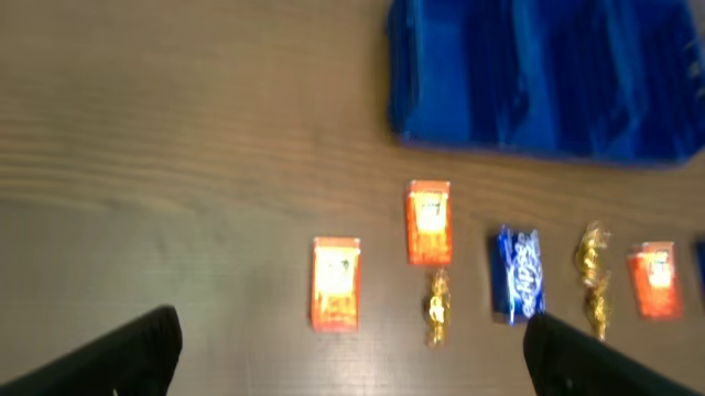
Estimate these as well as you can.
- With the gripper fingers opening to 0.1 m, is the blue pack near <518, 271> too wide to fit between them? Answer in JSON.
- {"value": false}
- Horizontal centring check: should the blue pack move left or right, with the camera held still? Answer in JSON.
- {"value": "left"}
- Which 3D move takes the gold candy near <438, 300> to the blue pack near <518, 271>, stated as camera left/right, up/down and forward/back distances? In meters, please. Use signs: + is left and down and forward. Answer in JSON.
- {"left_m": -0.069, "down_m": -0.026, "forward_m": 0.000}
